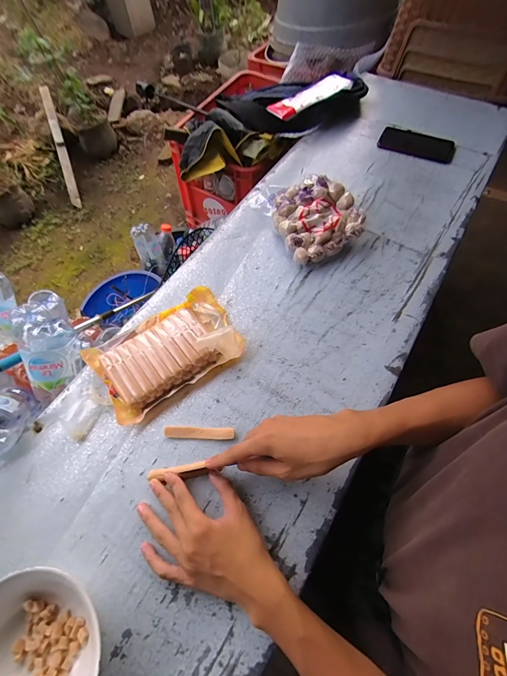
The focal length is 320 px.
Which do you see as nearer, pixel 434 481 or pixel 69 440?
pixel 434 481

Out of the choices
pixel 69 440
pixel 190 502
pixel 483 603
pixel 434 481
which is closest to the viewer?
pixel 483 603

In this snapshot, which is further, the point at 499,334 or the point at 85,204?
the point at 85,204

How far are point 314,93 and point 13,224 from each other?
203.2 centimetres

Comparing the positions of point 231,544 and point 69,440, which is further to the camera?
point 69,440

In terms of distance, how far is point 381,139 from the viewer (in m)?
0.72

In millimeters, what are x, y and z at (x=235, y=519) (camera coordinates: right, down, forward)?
(-21, 206, 361)

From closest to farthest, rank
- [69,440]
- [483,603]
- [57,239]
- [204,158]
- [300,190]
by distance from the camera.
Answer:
[483,603] → [69,440] → [300,190] → [204,158] → [57,239]

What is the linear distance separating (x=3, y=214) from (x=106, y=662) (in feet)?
7.62

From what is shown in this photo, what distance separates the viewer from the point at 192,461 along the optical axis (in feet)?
1.39

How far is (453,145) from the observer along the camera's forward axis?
28.30 inches

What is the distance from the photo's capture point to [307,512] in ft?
1.29

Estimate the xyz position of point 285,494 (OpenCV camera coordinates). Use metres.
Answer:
(0.040, 0.200, 0.403)

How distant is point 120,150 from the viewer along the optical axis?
2.23 meters

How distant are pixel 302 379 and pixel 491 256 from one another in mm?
1518

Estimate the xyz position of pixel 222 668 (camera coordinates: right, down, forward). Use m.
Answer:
(-0.032, 0.345, 0.331)

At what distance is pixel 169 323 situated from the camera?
498 mm

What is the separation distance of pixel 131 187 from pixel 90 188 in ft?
0.94

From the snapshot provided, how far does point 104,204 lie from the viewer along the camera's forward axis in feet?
6.68

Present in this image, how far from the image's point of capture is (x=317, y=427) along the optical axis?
349 mm

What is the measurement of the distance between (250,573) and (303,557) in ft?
0.25

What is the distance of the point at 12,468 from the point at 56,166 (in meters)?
2.43

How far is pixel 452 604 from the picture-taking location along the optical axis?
0.24 m
